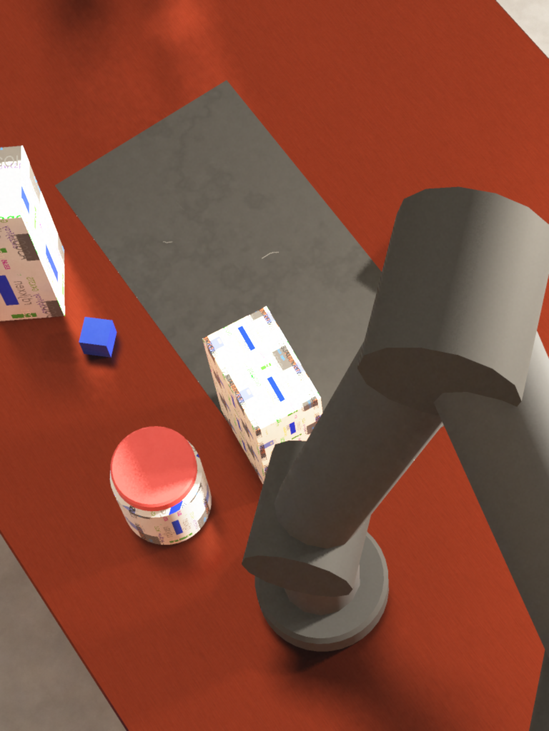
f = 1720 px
Depth to the block at (97,337), please. Answer in metres. Leave out the unit.
1.65

Quick one: the point at (106,633) or the point at (277,491), which is farther out from the camera?
point at (106,633)

Depth of the box at (261,386) from the viewer? Answer in metres. Leave out the unit.
1.46

